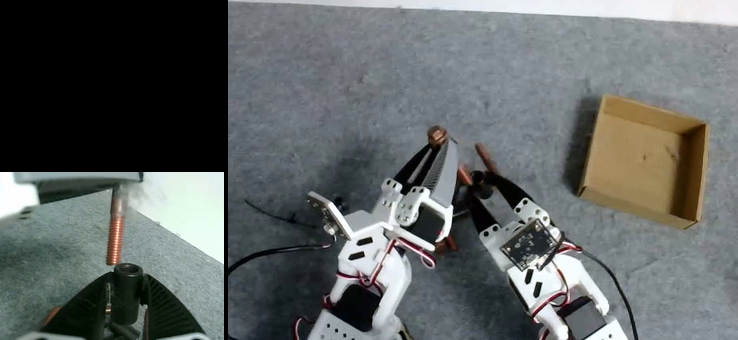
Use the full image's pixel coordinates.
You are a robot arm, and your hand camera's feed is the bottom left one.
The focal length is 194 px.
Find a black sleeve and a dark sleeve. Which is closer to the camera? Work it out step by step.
Black sleeve: pixel (127, 290), depth ~ 11.9 cm
Dark sleeve: pixel (128, 333), depth ~ 22.0 cm
Compare the depths: 11.9 < 22.0
Closer to the camera: black sleeve
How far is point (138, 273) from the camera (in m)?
0.121
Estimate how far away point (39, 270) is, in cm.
26.6
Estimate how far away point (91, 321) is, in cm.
8.4
